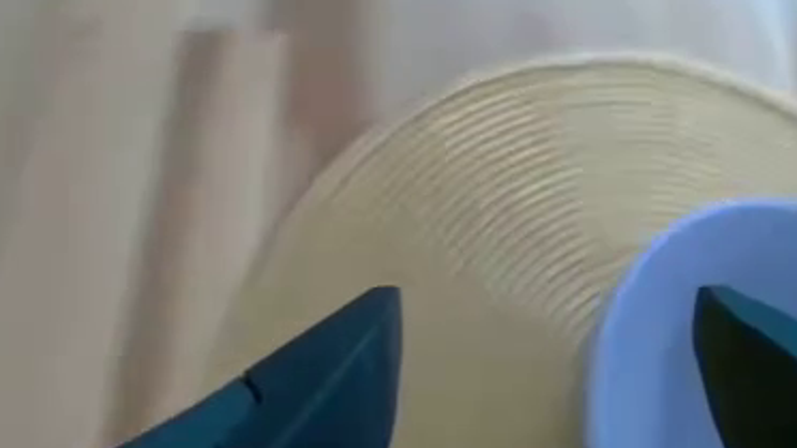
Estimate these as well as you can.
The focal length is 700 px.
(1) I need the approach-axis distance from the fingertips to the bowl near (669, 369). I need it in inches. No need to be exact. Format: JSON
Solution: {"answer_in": 5}
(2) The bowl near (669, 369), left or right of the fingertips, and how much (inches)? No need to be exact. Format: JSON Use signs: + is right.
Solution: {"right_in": 2}
